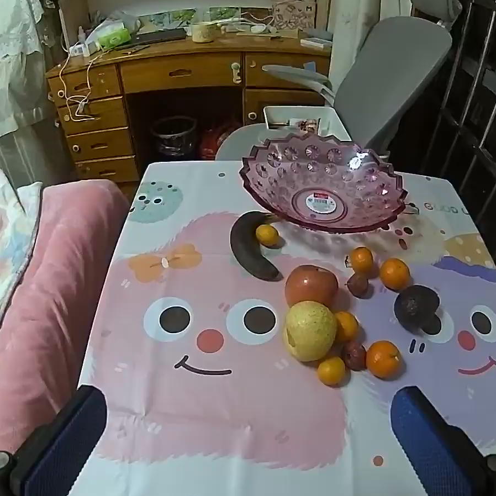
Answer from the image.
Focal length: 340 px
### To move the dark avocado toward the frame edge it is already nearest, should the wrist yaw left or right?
Left

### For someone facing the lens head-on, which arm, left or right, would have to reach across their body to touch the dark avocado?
Right

